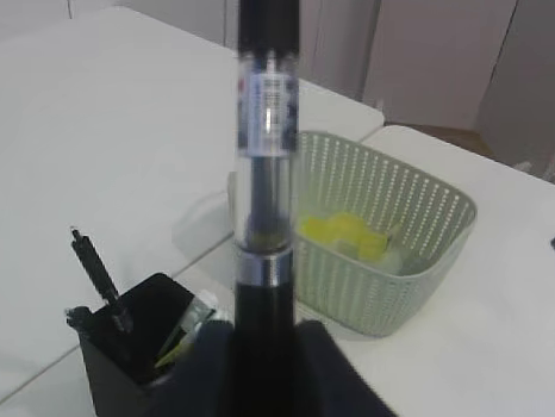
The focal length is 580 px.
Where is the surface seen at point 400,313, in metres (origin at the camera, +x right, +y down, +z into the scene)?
(0.103, 0.088, 0.497)

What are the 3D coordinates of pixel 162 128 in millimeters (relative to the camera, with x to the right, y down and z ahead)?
(-155, -108, 784)

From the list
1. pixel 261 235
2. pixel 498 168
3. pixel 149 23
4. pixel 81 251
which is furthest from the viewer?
pixel 149 23

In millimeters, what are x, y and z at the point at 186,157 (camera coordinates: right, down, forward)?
(-115, -64, 732)

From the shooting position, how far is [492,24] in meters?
1.849

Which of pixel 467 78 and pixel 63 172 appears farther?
pixel 467 78

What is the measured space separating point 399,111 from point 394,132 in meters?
1.358

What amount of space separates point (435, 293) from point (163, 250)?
0.896 feet

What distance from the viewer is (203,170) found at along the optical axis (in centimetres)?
71.2

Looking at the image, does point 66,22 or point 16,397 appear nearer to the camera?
point 16,397

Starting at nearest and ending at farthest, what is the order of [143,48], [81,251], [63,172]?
[81,251], [63,172], [143,48]

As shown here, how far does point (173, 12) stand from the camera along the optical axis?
4.044ft

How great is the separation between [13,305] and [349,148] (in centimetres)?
36.1

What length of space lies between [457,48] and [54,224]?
1.623 meters

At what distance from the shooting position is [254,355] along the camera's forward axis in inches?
4.13

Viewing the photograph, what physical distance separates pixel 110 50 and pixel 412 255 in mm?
629

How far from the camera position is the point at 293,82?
0.104 m

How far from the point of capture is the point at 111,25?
1.043 meters

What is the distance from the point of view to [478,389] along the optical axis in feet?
1.606

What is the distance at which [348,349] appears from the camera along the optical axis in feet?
1.688

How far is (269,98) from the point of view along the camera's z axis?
10.2 cm

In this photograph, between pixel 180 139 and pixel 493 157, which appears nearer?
pixel 180 139

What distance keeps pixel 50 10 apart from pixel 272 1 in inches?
40.62
